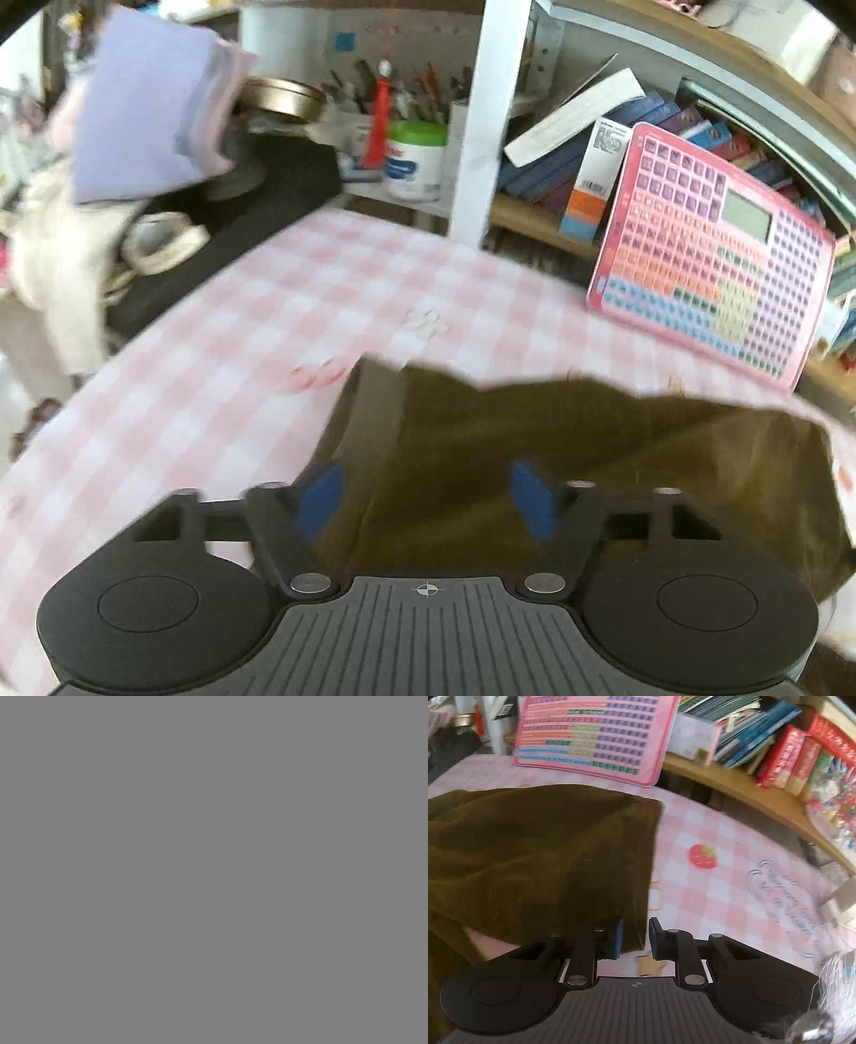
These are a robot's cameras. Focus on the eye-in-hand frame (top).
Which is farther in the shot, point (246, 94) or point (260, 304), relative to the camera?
point (246, 94)

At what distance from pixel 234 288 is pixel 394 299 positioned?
15.3 cm

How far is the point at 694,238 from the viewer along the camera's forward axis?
33.2 centimetres

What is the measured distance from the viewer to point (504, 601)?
2.18 inches

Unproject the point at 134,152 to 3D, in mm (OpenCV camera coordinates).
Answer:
(-289, -214, 269)

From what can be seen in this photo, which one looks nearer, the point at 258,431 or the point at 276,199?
the point at 258,431

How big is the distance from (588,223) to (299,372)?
334 mm

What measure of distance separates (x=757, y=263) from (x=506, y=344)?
0.310 m

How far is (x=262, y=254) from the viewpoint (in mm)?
385

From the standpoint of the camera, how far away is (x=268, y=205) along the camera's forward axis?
1.266ft

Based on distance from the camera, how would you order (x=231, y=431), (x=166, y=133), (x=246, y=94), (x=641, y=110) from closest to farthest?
(x=231, y=431)
(x=166, y=133)
(x=641, y=110)
(x=246, y=94)

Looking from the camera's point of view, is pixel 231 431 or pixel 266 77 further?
pixel 266 77

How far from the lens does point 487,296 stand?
378 mm

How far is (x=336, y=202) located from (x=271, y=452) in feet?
1.261

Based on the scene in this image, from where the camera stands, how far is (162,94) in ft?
0.855

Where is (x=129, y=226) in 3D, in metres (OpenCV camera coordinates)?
(-0.313, -0.149, 0.311)

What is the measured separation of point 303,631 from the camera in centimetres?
4.7

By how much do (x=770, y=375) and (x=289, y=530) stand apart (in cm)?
51.3

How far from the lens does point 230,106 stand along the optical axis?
301 mm

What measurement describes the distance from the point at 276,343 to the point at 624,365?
302mm

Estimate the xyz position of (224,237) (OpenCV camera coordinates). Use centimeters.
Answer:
(-20.1, -13.1, 34.4)

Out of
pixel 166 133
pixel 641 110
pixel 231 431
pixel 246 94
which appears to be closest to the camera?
pixel 231 431

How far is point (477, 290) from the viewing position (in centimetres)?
38.3
